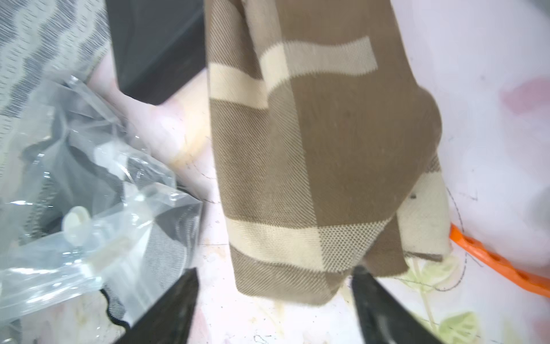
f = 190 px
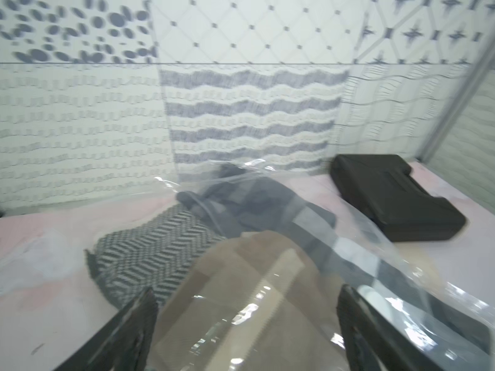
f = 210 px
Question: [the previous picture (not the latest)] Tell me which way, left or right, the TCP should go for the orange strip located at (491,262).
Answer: Right.

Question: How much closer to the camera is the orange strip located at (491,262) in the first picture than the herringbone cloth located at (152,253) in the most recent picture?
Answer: 203 millimetres.

